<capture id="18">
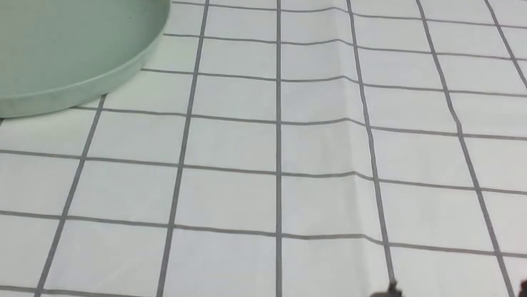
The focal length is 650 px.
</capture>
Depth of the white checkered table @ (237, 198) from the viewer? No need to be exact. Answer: 11 inches.
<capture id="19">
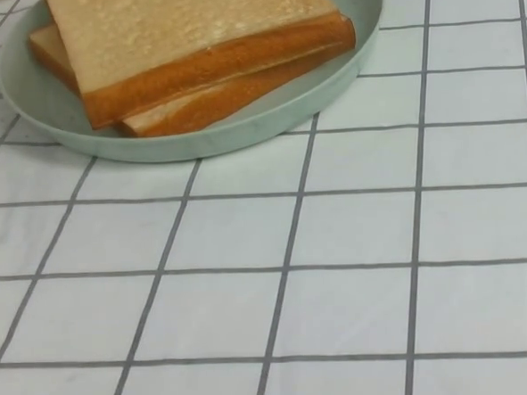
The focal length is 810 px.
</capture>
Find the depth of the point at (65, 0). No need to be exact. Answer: 15 inches.
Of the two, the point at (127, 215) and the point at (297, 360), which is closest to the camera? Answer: The point at (297, 360).
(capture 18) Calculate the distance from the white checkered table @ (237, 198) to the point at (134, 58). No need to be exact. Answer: 4 inches.
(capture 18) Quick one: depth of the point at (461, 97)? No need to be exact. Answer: 14 inches.
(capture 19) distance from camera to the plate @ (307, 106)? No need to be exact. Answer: 13 inches.
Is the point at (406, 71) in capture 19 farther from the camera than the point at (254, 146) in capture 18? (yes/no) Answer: Yes.
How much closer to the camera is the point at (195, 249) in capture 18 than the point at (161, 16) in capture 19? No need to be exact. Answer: 4 inches.
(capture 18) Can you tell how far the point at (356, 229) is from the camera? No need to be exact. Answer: 11 inches.
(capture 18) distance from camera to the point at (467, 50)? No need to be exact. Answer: 15 inches.
